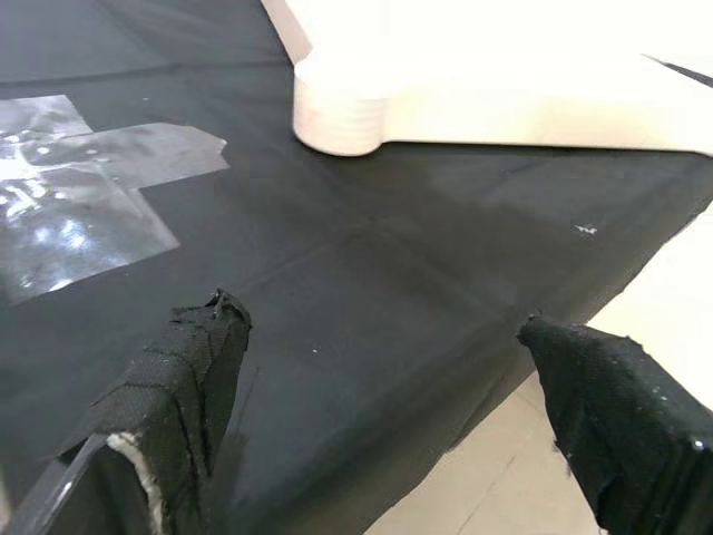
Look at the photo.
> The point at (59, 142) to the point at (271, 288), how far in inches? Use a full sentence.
Measured point to point, the point at (59, 142) and the point at (271, 288) are 5.8 in apart.
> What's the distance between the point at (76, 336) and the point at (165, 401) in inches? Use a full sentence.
The real-world distance between the point at (76, 336) and the point at (165, 401) is approximately 5.2 in.
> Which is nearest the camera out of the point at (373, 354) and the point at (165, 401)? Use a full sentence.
When the point at (373, 354) and the point at (165, 401) are compared by distance to the camera, the closer is the point at (165, 401).
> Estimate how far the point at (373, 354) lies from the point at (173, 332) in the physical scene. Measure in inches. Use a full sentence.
The distance from the point at (173, 332) to the point at (373, 354) is 4.9 in.
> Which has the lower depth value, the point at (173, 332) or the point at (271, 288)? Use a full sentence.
Out of the point at (173, 332) and the point at (271, 288), closest to the camera is the point at (173, 332).
